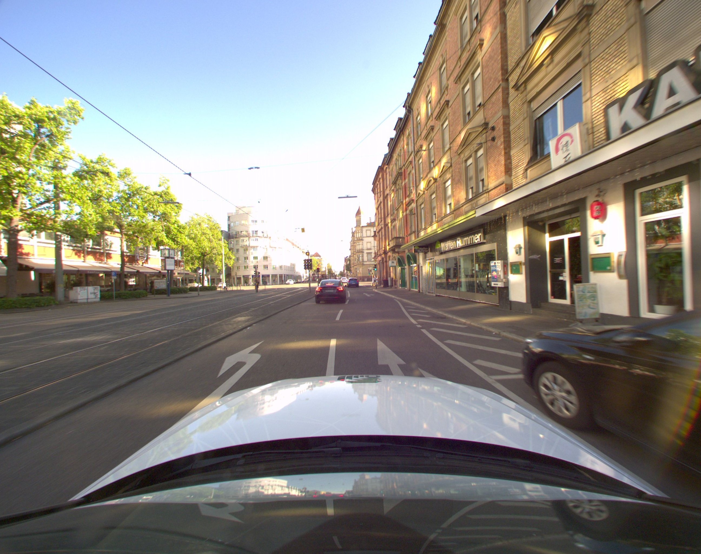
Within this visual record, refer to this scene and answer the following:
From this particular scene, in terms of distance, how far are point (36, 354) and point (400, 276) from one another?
26497 mm

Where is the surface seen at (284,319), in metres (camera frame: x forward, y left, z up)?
(9.75, 2.64, -1.62)

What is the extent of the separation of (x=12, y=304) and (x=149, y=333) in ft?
62.7

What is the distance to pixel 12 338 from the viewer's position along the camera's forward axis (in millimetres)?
7708

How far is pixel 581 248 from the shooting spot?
23.4ft

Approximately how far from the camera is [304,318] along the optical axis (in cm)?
993

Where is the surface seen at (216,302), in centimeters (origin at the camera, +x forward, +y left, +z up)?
(1817, 960, -188)

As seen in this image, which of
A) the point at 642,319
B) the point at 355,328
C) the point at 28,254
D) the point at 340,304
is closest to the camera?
the point at 642,319

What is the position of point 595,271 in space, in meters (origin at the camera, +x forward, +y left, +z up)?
(6.82, -6.26, 0.10)

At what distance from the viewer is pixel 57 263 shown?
2465cm

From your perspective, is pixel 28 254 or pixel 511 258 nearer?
pixel 511 258

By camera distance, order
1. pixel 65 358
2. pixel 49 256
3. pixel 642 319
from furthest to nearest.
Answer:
pixel 49 256
pixel 65 358
pixel 642 319

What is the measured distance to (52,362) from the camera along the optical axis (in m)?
5.03

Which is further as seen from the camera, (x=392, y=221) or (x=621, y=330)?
(x=392, y=221)

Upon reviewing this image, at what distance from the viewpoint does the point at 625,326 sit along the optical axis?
84.4 inches

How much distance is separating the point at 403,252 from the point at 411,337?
21008mm

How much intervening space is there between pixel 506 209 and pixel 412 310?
17.7ft

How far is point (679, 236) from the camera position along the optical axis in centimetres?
511

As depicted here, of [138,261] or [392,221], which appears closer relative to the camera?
[392,221]

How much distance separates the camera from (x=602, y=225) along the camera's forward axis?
6.60 m

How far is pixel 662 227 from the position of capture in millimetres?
5524

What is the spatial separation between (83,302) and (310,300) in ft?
70.6

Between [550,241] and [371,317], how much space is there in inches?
269
